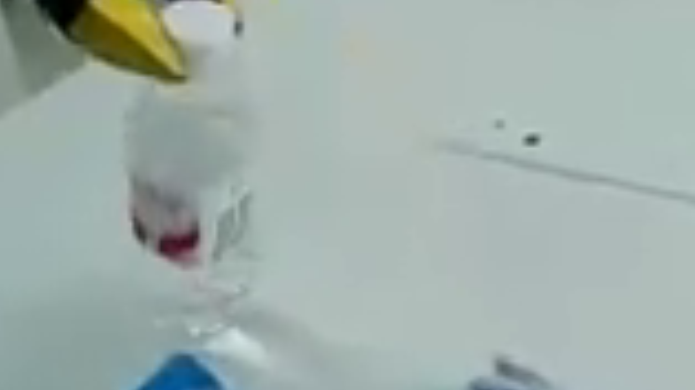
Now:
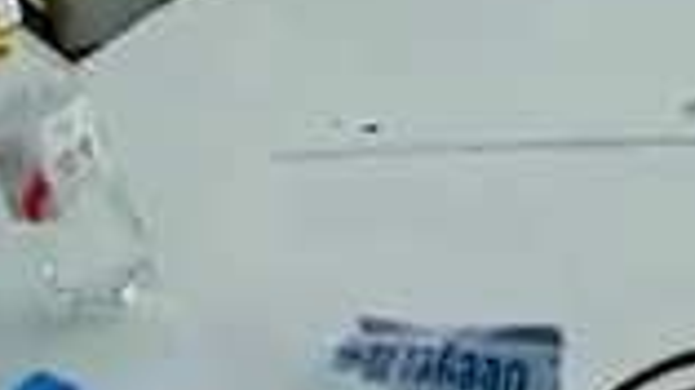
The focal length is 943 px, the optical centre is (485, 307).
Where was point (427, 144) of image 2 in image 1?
[584, 169]
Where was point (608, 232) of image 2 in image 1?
out of view
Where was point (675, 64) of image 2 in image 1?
out of view
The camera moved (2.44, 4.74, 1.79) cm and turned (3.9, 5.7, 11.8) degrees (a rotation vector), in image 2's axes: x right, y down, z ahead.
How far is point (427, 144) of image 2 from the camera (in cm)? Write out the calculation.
In image 1: (584, 169)
Lens distortion: small
Corrected for the turn = (584, 169) rotated by (-3.9, -5.7, -11.8) degrees = (467, 227)
Parallax in y = 227 - 144 = 83 px
Pixels from centre = 227 - 307 = -80 px
Depth = (focal length * move down - pixels from centre * move ahead) / parallax = (943 * 4.74 - (-80) * 1.79) / 83 = (4469.82 - (-143.2)) / 83 = 4613.02 / 83 = 55.6 cm
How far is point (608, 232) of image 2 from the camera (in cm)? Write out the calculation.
In image 1: out of view, so can't triangulate
Depth by eye ≈ 43.2 cm
